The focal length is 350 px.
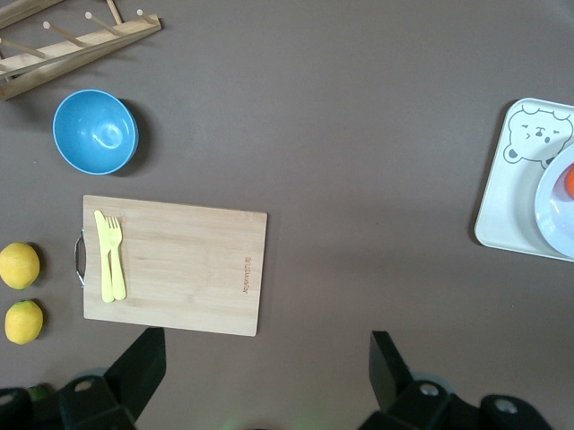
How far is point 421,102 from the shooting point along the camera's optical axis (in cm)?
60.0

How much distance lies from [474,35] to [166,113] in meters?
0.54

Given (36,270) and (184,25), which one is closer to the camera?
(184,25)

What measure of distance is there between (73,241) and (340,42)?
1.959 ft

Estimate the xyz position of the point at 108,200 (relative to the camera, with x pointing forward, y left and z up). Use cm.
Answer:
(61.8, 32.5, 3.3)

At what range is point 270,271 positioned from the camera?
0.65 metres

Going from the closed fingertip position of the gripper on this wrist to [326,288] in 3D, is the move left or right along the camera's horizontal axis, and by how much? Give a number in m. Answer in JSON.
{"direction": "right", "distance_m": 0.080}

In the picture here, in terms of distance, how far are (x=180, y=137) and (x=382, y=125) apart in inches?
13.97

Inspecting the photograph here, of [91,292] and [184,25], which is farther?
[91,292]

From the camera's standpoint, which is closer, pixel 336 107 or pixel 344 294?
pixel 336 107

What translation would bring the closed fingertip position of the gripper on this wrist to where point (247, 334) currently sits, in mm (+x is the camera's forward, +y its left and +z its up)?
(497, 71, -158)

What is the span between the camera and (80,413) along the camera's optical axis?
95 millimetres

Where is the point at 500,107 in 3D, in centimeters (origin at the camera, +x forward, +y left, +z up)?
(60.1, -36.7, 19.6)

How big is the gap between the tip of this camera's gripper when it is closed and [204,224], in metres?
0.48

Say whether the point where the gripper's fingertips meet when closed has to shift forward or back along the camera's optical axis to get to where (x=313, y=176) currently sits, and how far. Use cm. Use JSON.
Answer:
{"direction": "forward", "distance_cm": 45.7}

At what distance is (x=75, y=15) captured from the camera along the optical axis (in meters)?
0.58

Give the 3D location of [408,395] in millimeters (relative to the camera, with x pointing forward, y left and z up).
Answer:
(107, -37, -55)

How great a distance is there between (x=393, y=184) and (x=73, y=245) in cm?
60.2

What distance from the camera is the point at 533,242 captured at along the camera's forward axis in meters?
0.63

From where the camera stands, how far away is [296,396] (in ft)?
2.27

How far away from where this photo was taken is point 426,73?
0.59 m

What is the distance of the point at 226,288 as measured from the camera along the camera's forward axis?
645 millimetres

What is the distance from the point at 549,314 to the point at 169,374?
0.75m

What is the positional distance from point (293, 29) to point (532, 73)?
416mm

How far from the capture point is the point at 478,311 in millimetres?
663
